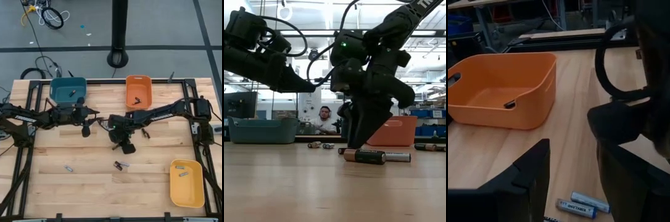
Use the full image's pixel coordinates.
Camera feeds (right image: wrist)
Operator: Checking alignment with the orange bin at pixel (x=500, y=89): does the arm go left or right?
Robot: Left.
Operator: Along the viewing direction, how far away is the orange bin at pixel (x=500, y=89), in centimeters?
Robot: About 43.6 centimetres.
